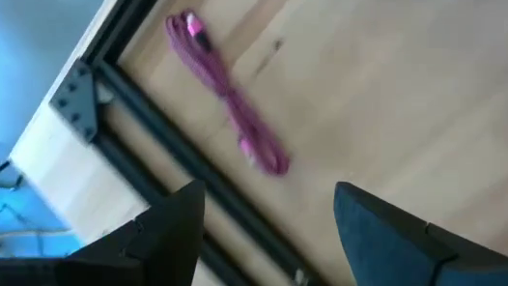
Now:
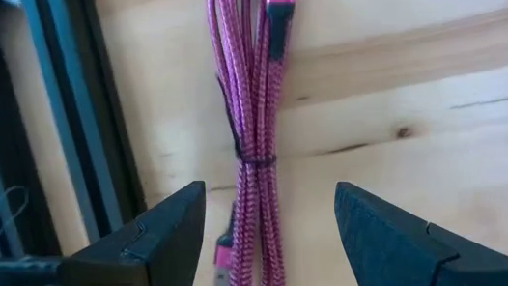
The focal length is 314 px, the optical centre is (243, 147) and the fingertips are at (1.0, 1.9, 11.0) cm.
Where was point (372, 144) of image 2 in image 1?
[270, 58]
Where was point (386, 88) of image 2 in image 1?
[261, 32]
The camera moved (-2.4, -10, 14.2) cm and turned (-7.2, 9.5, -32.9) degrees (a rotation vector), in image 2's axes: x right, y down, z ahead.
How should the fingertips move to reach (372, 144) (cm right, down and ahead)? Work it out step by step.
Same point in image 1: (270, 58)
Lens distortion: small
With the camera's turn undone = (270, 58) rotated by (7.2, -9.5, 32.9) degrees = (277, 33)
Disparity in y = 33 - 144 = -111 px
Pixels from centre = 33 - 147 = -114 px
Depth = (focal length × move down - pixels from centre × move ahead) / disparity = (314 × (-10) - (-114) × 14.2) / (-111) = (-3140 - (-1618.8)) / (-111) = -1521.2 / (-111) = 13.7 cm
Right of the camera = (x - centre x) × depth / focal length = (372 - 243) × 13.7 / 314 = 5.6 cm
Down from the camera = (y - centre y) × depth / focal length = (144 - 147) × 13.7 / 314 = -0.1 cm
Offset = (right, down, depth) - fingertips = (5.6, -0.1, 13.7) - (1.0, 1.9, 11.0) = (4.6, -2.0, 2.7) cm
Is that point where the fingertips would close? no
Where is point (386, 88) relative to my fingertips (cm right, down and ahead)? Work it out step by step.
Same point in image 1: (261, 32)
Lens distortion: small
With the camera's turn undone = (261, 32) rotated by (7.2, -9.5, 32.9) degrees = (285, 4)
Disparity in x = 285 - 386 = -101 px
Pixels from centre = 285 - 243 = 42 px
Depth = (focal length × move right - pixels from centre × move ahead) / disparity = (314 × (-2.4) - 42 × 14.2) / (-101) = (-753.6 - 596.4) / (-101) = -1350 / (-101) = 13.4 cm
Right of the camera = (x - centre x) × depth / focal length = (386 - 243) × 13.4 / 314 = 6.1 cm
Down from the camera = (y - centre y) × depth / focal length = (88 - 147) × 13.4 / 314 = -2.5 cm
Offset = (right, down, depth) - fingertips = (6.1, -2.5, 13.4) - (1.0, 1.9, 11.0) = (5.1, -4.4, 2.4) cm
Is that point where the fingertips would close? no
